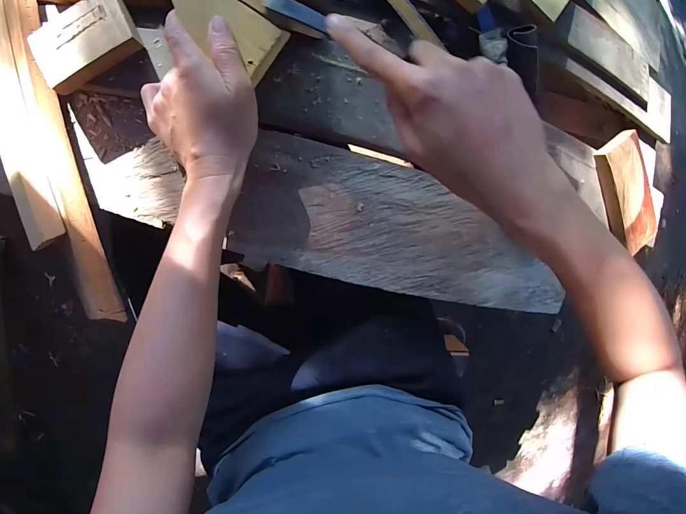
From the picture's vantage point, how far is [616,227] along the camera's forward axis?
400 millimetres

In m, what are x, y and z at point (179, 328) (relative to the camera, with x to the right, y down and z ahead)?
(-0.107, 0.050, 0.242)

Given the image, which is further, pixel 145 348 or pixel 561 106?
pixel 561 106

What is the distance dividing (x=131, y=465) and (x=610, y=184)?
1.762 feet

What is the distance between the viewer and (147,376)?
227mm

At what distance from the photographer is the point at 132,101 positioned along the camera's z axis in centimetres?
30.2

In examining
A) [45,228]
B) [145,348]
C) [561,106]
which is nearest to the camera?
[145,348]

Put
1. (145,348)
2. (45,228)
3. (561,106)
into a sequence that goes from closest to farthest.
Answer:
(145,348) → (45,228) → (561,106)

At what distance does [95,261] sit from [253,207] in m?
0.16

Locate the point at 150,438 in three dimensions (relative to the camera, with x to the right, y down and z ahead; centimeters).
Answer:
(-12.3, 12.7, 22.1)

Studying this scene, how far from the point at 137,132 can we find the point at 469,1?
354 millimetres

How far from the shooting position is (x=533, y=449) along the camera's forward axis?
146.0 cm

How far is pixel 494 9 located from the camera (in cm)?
33.3

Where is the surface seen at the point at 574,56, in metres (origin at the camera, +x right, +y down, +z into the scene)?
(0.300, -0.229, 0.370)

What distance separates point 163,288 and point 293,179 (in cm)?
15.5

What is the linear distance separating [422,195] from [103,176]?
311 mm

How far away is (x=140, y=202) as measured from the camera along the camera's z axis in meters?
0.33

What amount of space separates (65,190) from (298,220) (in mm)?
217

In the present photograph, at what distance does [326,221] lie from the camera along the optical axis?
35.9 cm

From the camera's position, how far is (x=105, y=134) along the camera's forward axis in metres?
0.31

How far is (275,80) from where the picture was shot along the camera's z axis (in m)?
0.32

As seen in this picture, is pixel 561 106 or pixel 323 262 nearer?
pixel 323 262
